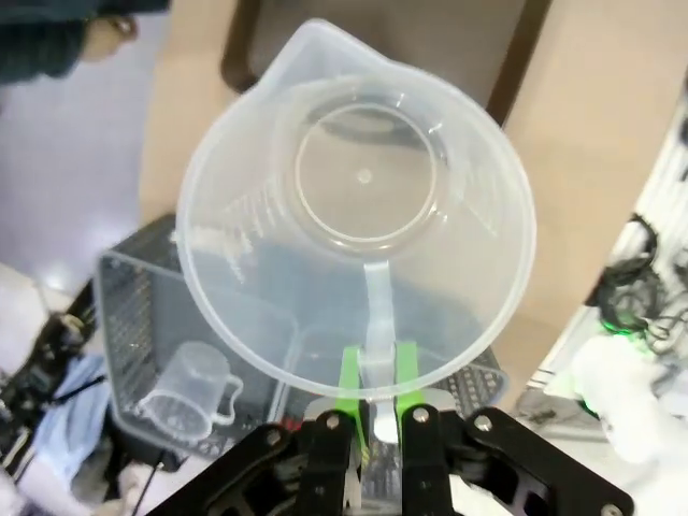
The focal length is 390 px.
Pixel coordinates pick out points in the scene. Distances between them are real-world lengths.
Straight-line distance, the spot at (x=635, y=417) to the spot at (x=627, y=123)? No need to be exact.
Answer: Approximately 0.46 m
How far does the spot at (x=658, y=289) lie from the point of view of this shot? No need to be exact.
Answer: Approximately 0.56 m
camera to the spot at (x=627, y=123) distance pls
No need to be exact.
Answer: Approximately 0.35 m
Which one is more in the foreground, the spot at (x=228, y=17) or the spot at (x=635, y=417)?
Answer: The spot at (x=228, y=17)
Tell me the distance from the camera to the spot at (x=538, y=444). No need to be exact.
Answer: Approximately 0.09 m
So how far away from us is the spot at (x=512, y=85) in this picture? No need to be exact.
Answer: Approximately 0.33 m
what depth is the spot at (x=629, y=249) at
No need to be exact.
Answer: Approximately 0.57 m
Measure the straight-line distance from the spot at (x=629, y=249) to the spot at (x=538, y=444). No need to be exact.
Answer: Approximately 0.66 m
